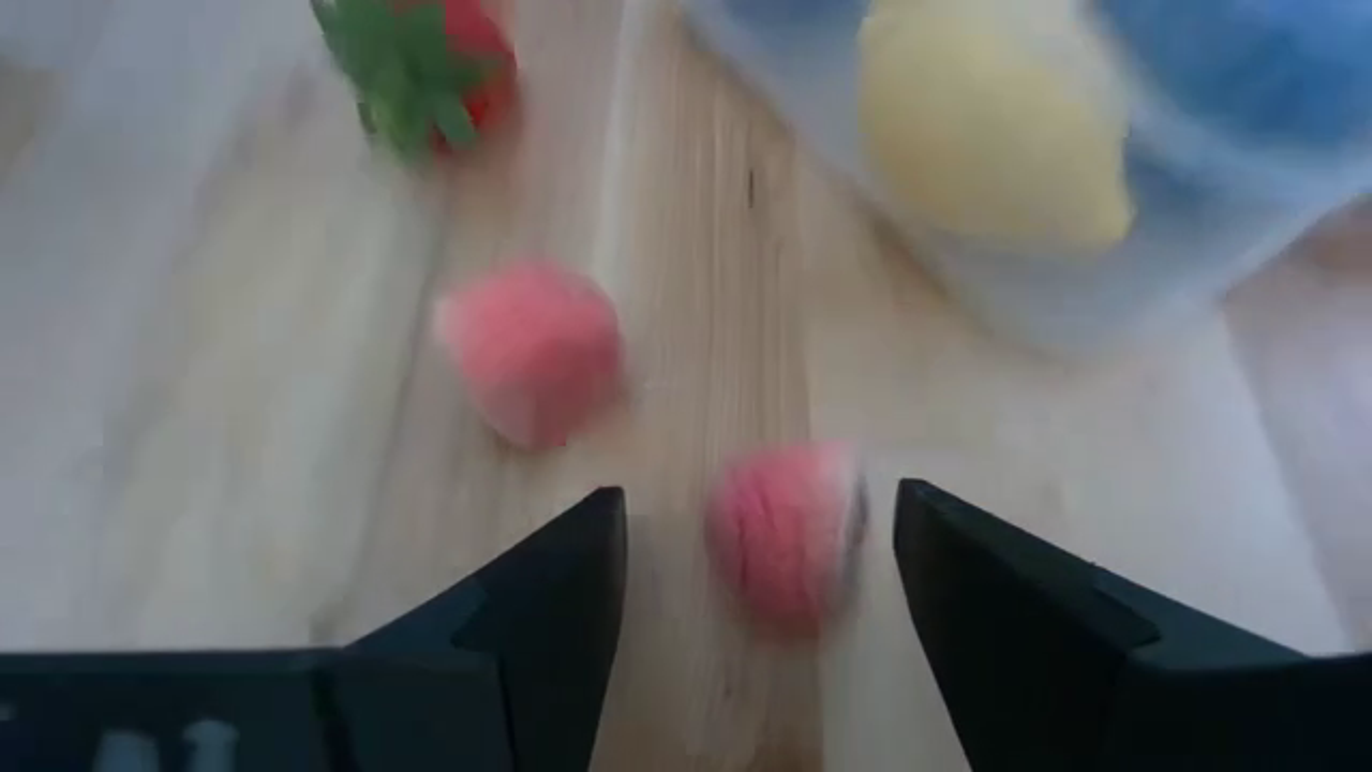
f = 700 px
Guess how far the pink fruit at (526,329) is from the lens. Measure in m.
0.112 m
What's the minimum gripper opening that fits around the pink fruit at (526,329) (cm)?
2.8 cm
